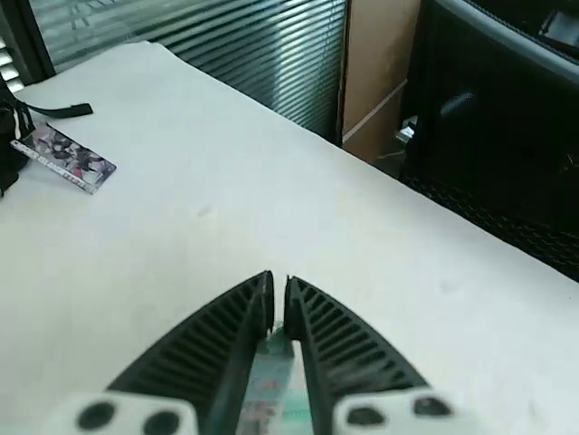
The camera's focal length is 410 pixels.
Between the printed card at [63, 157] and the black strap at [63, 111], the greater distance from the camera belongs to the black strap.
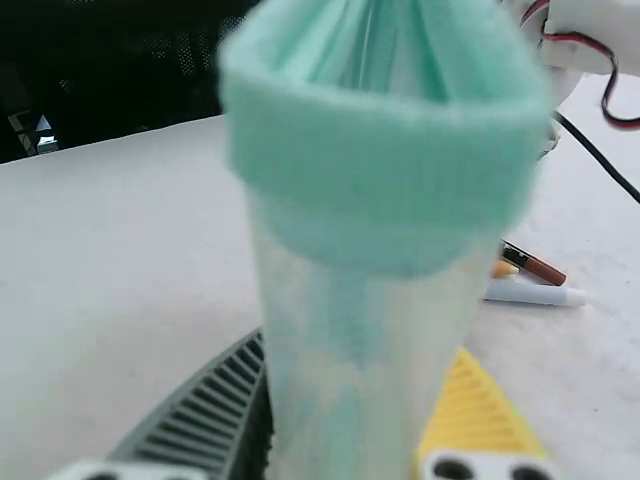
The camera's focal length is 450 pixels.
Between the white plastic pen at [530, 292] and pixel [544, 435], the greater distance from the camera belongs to the white plastic pen at [530, 292].
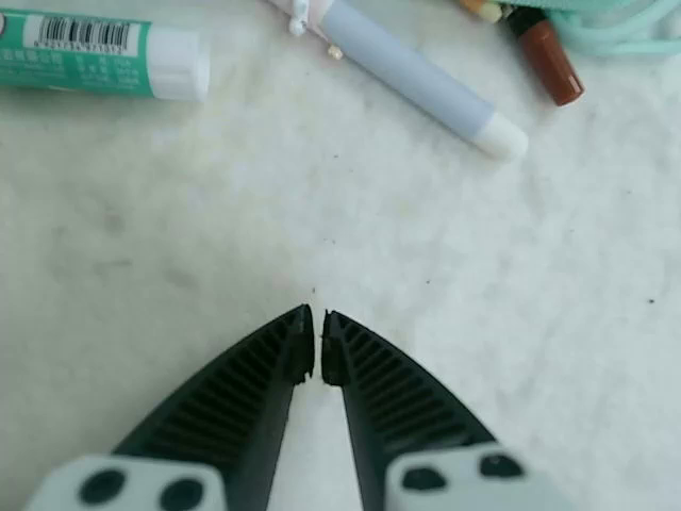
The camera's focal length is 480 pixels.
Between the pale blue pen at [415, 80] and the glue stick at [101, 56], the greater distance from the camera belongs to the pale blue pen.
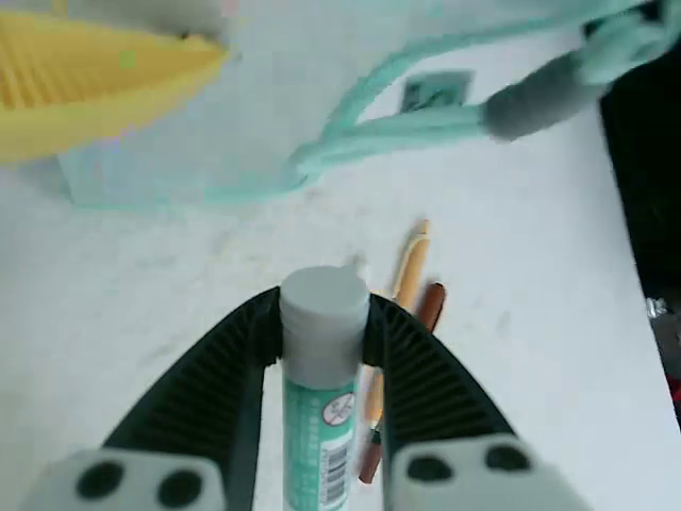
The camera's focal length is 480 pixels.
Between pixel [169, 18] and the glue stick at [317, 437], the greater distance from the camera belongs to pixel [169, 18].
